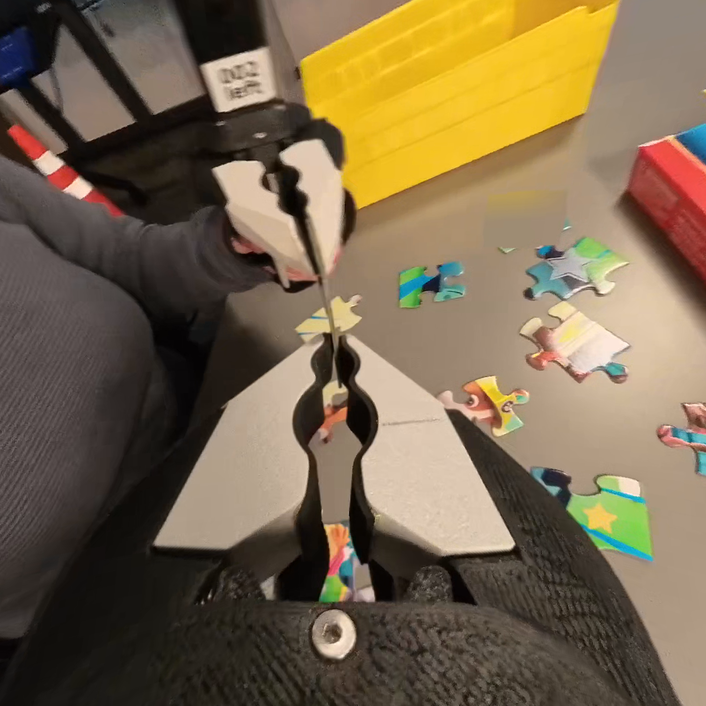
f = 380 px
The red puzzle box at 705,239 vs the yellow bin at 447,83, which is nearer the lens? The red puzzle box
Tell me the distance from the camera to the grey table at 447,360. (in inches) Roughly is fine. 12 inches
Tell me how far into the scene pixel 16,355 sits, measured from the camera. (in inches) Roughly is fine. 10 inches
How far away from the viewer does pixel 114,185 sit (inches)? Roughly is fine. 79 inches
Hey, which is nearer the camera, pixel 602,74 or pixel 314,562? Pixel 314,562
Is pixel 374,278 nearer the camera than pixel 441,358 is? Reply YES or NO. NO
